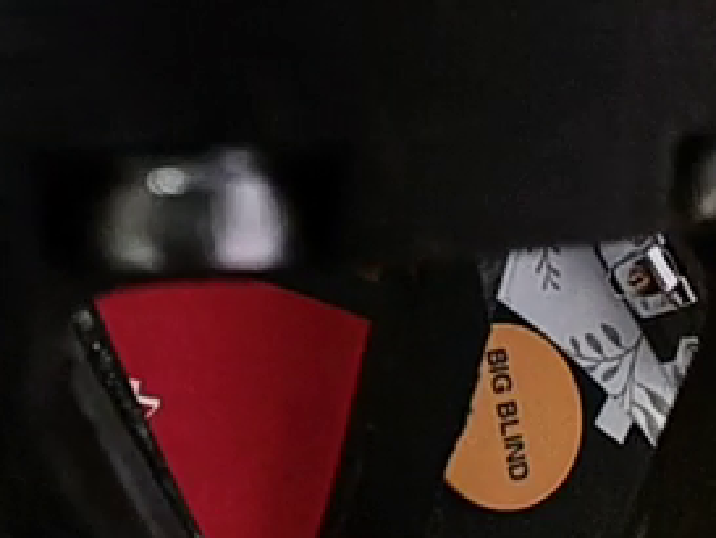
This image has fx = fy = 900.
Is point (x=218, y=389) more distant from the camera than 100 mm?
Yep.
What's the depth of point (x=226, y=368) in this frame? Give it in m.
About 0.204 m.
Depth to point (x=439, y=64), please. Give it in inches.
About 1.1 in.
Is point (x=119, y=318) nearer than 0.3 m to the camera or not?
Yep.
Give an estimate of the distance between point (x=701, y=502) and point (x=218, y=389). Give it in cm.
About 16.5 cm.
